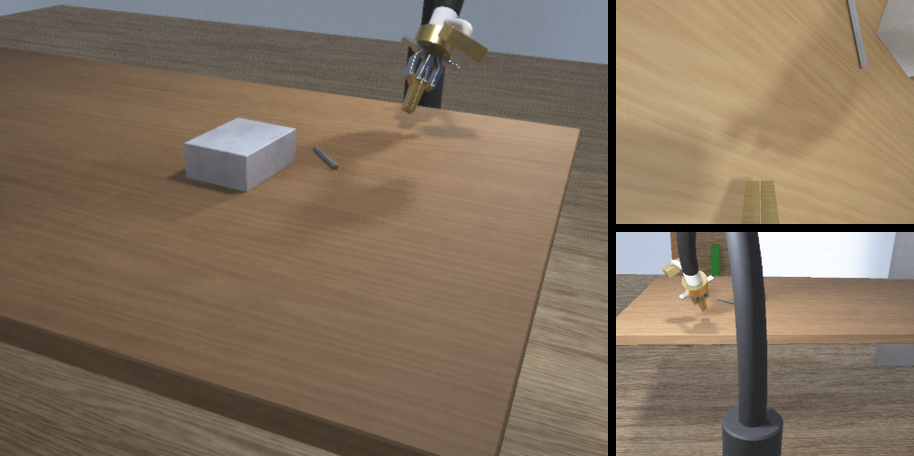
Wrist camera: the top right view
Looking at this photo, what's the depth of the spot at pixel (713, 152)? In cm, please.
Approx. 13.3 centimetres
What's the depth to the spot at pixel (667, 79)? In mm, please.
Approx. 120 millimetres
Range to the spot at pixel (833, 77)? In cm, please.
Approx. 19.7 centimetres
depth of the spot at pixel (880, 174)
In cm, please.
Approx. 23.4 centimetres
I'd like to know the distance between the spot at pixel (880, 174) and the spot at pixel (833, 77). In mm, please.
Approx. 141 millimetres
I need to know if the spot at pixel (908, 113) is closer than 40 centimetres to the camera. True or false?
True
